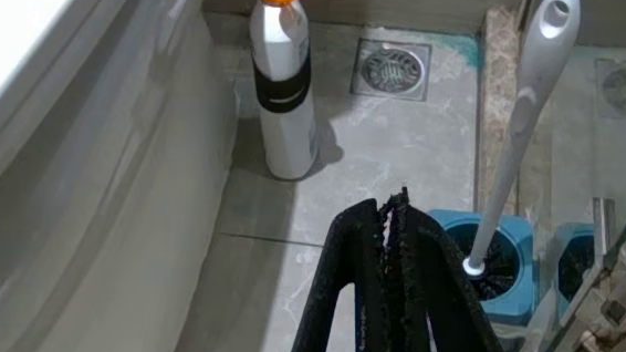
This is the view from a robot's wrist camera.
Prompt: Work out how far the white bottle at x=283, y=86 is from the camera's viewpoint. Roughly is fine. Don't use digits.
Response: seventy-four centimetres

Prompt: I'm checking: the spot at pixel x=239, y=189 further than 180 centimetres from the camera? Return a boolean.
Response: false

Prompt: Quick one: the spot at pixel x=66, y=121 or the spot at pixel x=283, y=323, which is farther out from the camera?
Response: the spot at pixel x=283, y=323

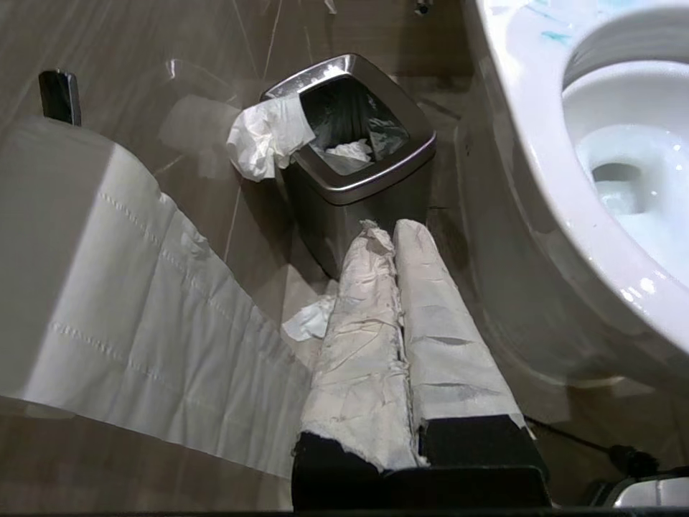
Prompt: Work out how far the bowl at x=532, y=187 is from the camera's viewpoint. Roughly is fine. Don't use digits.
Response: forty-one centimetres

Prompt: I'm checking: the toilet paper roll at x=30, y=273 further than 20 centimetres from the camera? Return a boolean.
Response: false

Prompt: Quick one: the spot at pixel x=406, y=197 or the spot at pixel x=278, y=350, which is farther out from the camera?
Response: the spot at pixel x=406, y=197

